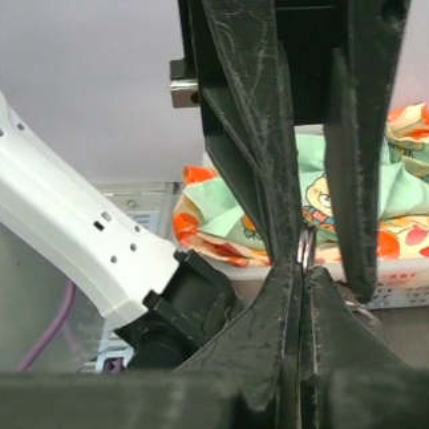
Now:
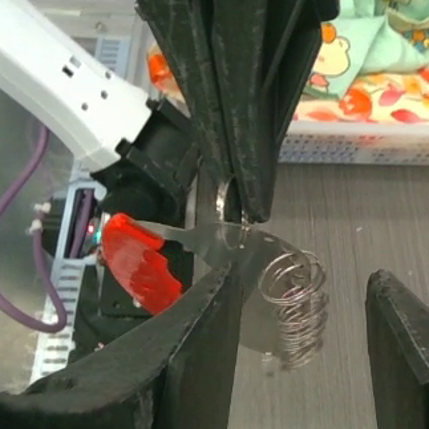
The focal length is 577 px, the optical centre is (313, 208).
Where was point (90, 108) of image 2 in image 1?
[119, 260]
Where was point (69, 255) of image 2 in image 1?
out of view
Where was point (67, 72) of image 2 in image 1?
[98, 226]
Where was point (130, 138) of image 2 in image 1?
[158, 290]
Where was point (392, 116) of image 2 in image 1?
[421, 253]
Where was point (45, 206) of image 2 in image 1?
hidden
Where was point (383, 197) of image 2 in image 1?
[424, 340]
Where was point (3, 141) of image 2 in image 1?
[34, 317]
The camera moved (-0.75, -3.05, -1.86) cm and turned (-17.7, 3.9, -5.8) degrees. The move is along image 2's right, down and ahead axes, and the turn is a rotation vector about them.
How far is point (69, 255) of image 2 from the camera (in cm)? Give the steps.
In image 1: out of view, so can't triangulate
Depth ≈ 53.9 cm
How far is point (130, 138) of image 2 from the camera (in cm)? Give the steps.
In image 1: (158, 290)
Lens distortion: small
With the camera's turn undone = (158, 290) rotated by (17.7, -3.9, 5.8) degrees = (115, 92)
Parallax in y = 92 - 138 = -46 px
Pixels from centre = 92 - 208 = -116 px
Depth = (focal length * move down - pixels from centre * move ahead) / parallax = (577 * (-3.05) - (-116) * (-1.86)) / (-46) = (-1759.85 - 215.76) / (-46) = -1975.61 / (-46) = 42.9 cm
